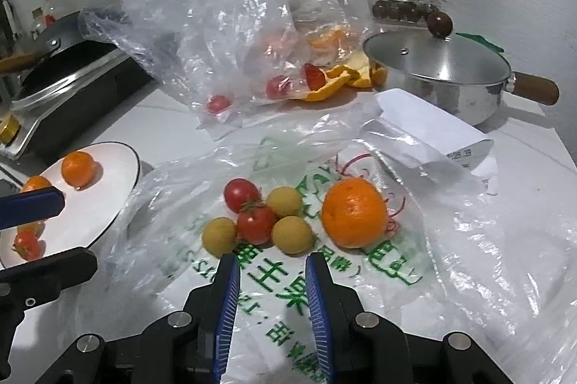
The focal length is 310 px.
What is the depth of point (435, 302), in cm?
15.2
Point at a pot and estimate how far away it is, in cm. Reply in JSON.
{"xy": [455, 73], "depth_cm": 25.8}
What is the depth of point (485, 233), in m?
0.150
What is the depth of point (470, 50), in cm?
25.6
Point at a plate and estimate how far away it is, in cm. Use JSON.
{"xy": [94, 206], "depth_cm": 26.4}
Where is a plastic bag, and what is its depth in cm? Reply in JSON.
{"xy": [202, 17], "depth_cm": 31.1}
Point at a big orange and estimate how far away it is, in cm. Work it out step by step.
Pixel: (352, 211)
Edge pixels: (335, 184), (371, 243)
Size in pixels = sqrt((371 - 335)^2 + (243 - 184)^2) = 69 px
True size ≈ 4.3 cm
Depth = focal length * true size / size in pixels = 310 * 4.3 / 69 = 19.3 cm
